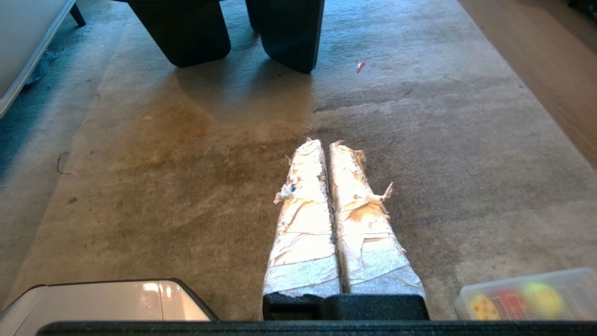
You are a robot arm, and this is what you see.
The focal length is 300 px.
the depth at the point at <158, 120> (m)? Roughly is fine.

1.02 m

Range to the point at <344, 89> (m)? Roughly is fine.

1.04 m

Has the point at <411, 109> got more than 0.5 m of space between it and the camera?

Yes

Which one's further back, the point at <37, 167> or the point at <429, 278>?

The point at <37, 167>

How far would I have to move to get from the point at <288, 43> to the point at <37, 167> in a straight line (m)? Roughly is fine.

0.91 m

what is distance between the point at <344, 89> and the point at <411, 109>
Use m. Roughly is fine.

0.23 m

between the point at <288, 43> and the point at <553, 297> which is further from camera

The point at <288, 43>

